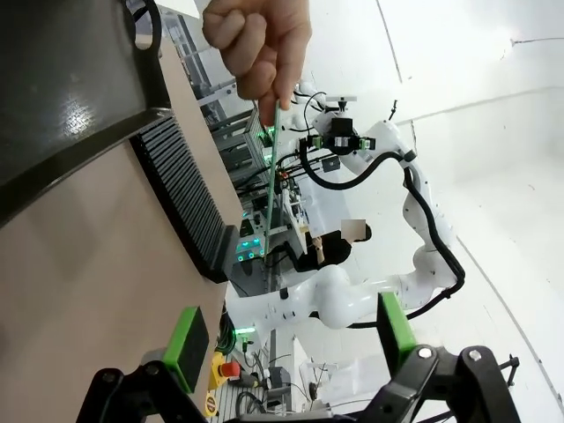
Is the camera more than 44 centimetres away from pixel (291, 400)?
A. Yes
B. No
A.
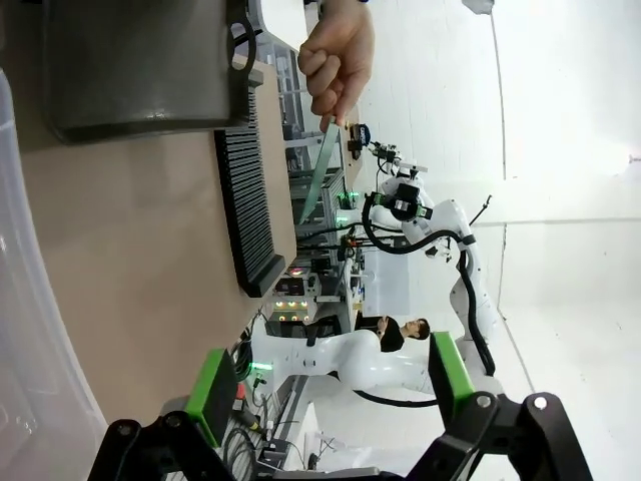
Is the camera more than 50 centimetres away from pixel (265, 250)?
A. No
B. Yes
B.
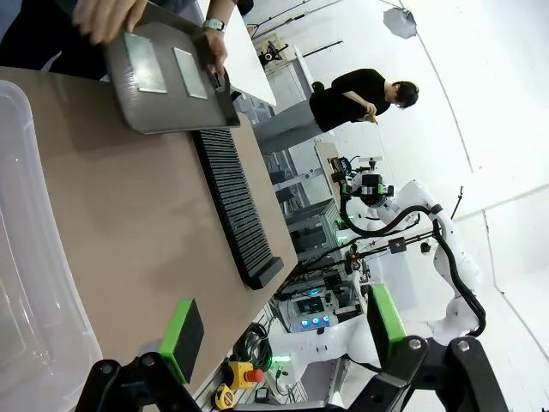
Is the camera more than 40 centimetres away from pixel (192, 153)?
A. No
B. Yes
B.
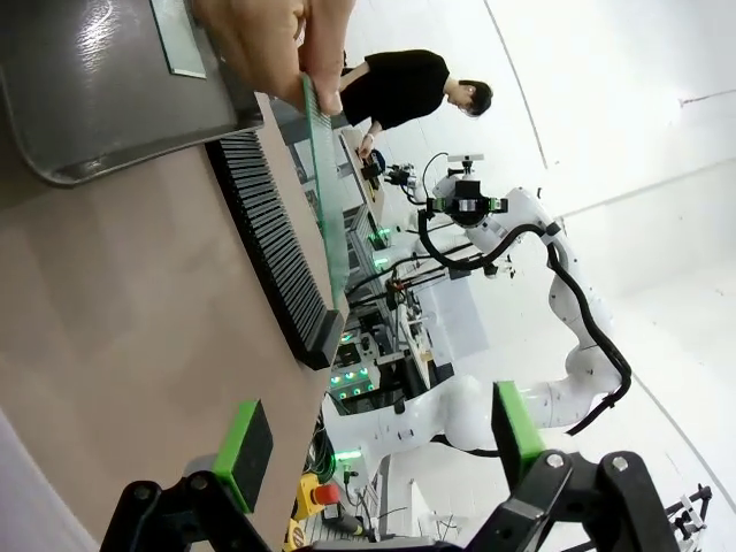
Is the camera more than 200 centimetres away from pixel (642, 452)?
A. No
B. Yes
B.
